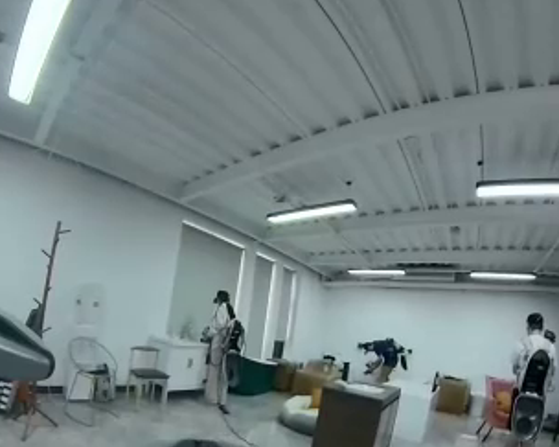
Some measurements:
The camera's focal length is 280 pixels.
Could you check which is nearer to the camera, the spot at [238, 420] or the spot at [313, 251]? -> the spot at [238, 420]
Depth of the spot at [83, 162] from the viewer? A rough figure will do. Write numbers in words. -> two hundred seventy-three centimetres
The spot at [192, 133]: more than 100 centimetres from the lens or not? -> yes
In this picture, how far from the camera is the spot at [392, 142]? A rough figure will do. Write numbers in words. -> two hundred seventy-two centimetres
Where along the depth axis is the spot at [250, 258], counting from the camera? A rough figure will do. Write numbers in words. -> five hundred nine centimetres
